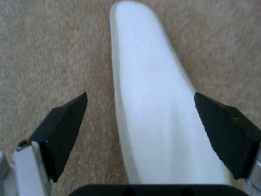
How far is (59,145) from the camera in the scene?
0.08 m

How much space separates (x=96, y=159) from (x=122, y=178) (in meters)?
0.04

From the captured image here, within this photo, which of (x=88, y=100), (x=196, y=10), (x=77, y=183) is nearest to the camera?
(x=77, y=183)

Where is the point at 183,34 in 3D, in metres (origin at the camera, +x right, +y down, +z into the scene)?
(0.089, -0.080, 0.218)

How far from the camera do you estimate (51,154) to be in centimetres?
7.1

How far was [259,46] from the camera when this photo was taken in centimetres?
21.0

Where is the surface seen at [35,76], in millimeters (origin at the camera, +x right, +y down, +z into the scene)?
(-142, -24, 194)

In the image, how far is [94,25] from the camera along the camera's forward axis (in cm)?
22.6

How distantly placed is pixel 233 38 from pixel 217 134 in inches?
7.33

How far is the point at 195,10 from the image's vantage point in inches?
9.29

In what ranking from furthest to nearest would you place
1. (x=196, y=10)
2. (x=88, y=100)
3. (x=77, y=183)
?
(x=196, y=10), (x=88, y=100), (x=77, y=183)

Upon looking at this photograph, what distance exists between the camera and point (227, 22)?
227 millimetres

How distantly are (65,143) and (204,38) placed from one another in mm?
231

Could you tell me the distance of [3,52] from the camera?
8.21 inches

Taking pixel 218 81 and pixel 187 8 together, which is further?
pixel 187 8

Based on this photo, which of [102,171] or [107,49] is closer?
[102,171]

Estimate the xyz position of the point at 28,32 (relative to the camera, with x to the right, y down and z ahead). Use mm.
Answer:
(-175, -83, 222)

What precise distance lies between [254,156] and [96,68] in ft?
0.60

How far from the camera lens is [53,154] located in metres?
0.07

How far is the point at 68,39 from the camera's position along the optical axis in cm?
21.7

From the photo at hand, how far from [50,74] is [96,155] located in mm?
116

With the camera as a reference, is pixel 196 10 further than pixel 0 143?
Yes

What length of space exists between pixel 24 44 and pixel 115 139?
19.5 cm
